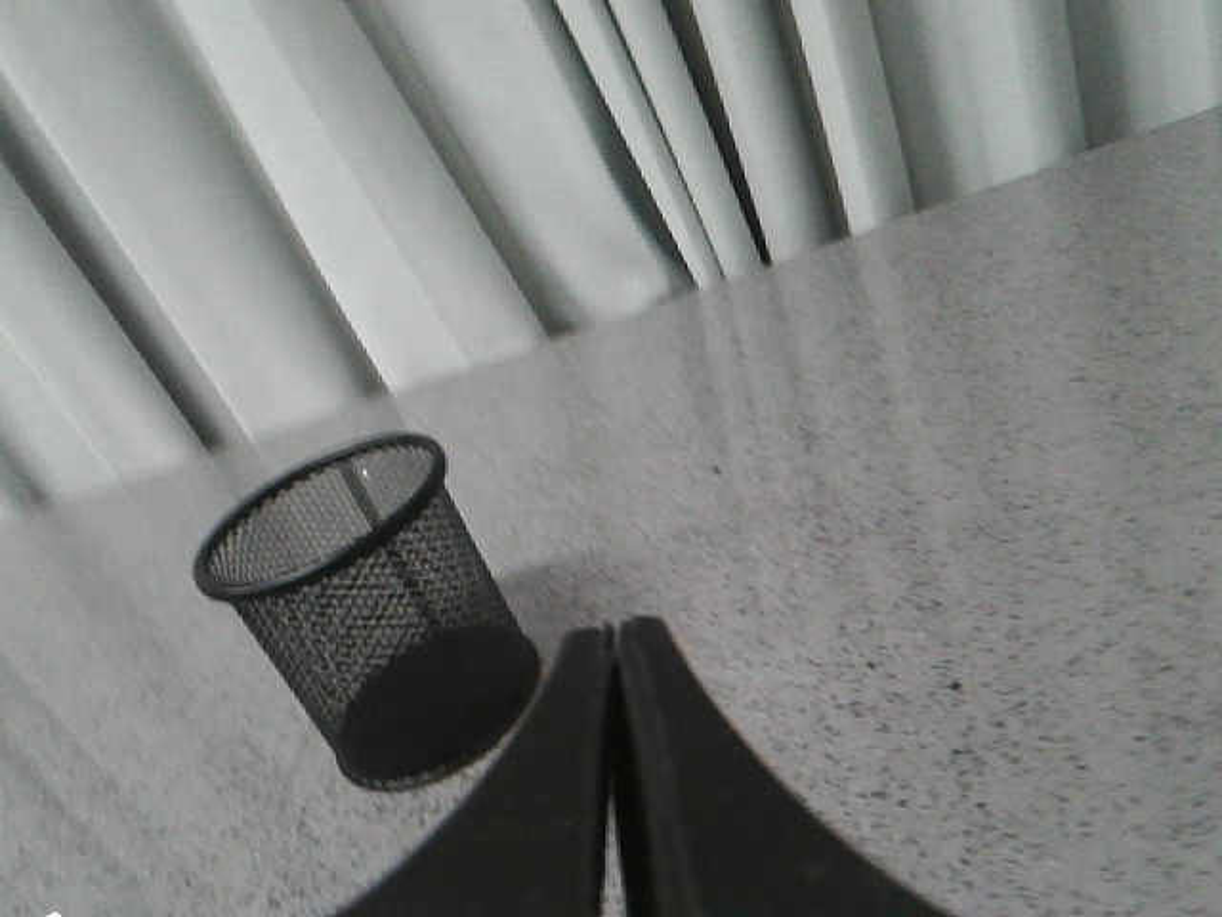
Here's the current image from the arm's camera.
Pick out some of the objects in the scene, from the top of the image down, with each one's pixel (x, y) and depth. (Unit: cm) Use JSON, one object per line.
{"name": "white curtain", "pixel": [230, 220], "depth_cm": 66.1}
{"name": "black mesh pen holder", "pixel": [356, 570], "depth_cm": 29.0}

